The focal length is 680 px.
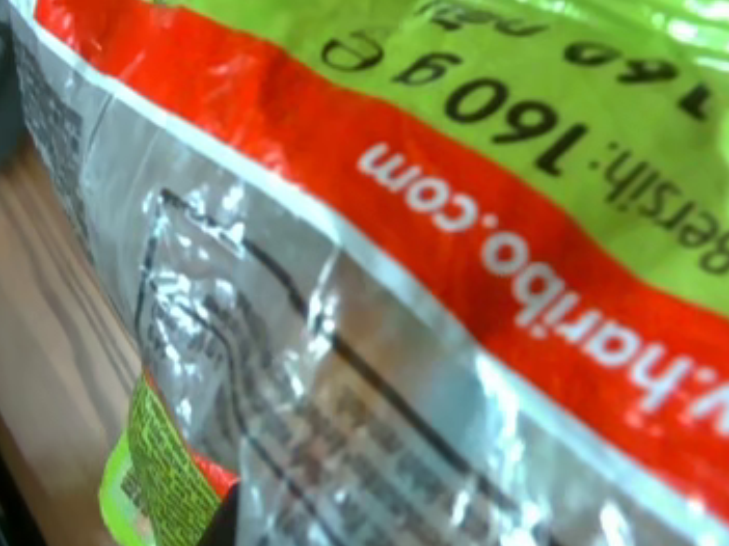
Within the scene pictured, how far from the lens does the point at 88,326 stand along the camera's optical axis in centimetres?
40.7

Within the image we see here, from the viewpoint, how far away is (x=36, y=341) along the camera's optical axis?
43.4 centimetres

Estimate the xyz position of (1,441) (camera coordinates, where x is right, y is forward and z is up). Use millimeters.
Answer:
(-252, 442, -117)

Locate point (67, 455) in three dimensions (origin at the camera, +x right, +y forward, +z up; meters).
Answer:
(-0.186, 0.404, -0.115)

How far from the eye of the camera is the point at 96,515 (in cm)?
38.4

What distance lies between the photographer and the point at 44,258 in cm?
43.9

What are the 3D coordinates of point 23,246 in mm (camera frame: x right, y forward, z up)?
(-241, 452, 19)

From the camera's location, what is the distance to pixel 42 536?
408 millimetres

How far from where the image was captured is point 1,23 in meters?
0.415

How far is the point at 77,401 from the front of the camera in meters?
0.405

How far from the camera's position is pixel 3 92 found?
0.447 metres

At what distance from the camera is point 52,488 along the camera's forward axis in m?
0.408
